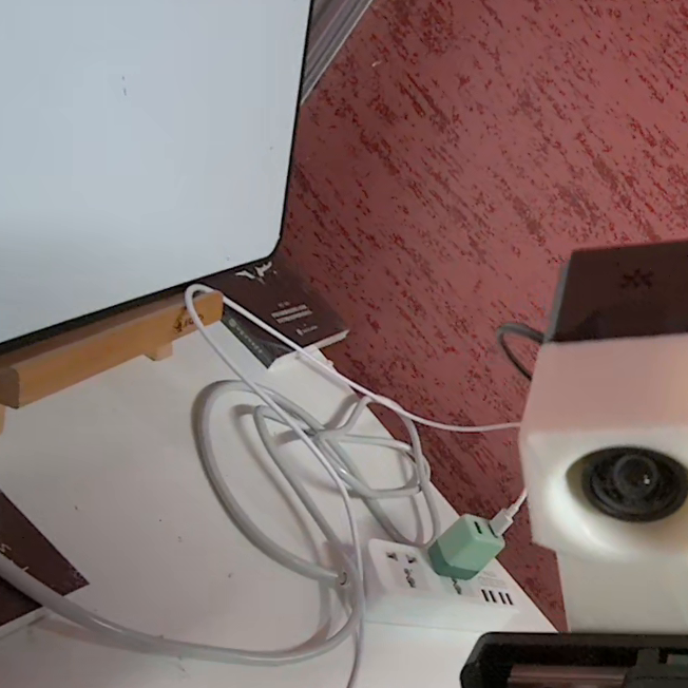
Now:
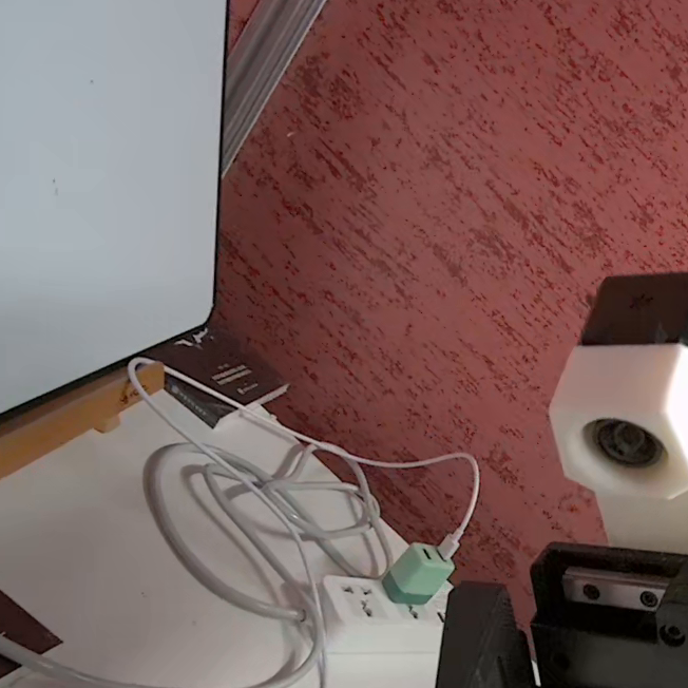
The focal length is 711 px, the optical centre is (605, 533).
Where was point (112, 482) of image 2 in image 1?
[158, 414]
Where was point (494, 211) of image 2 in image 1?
[582, 168]
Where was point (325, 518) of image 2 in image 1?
[374, 476]
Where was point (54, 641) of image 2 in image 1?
[79, 581]
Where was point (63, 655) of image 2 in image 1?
[87, 598]
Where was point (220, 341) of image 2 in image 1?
[282, 277]
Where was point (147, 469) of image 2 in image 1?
[196, 404]
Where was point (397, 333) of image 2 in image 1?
[466, 289]
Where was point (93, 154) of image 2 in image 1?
[167, 55]
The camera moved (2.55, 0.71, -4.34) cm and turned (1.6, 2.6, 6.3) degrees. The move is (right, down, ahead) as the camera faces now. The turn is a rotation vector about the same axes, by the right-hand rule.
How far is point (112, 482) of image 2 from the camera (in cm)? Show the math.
Same point in image 1: (158, 414)
Lens distortion: small
Without the rotation = (158, 414) rotated by (-1.6, -2.6, -6.3) degrees = (104, 484)
Shift in x = 104 − 112 = -8 px, too small to triangulate
Estimated depth ≈ 49.9 cm
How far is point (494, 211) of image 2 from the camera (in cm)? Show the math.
Same point in image 1: (582, 168)
Lens distortion: small, but non-square pixels can throw off triangulation
Estimated depth ≈ 70.4 cm
